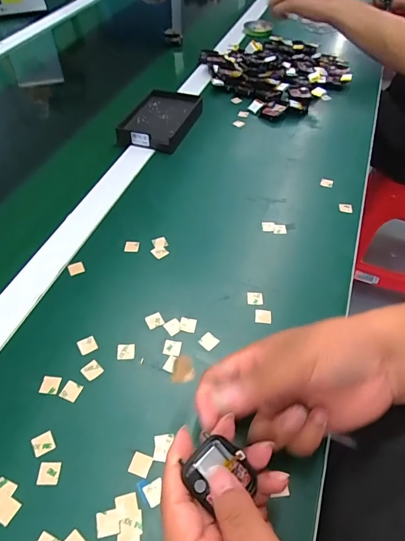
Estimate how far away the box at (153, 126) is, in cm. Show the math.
Endpoints: (120, 123), (194, 123)
Physical size ~ 11.5 cm
Size in pixels = 194 - 120 = 74 px
Focal length ~ 380 px
Distance = focal length * physical size / size in pixels = 380 * 11.5 / 74 = 59.1 cm
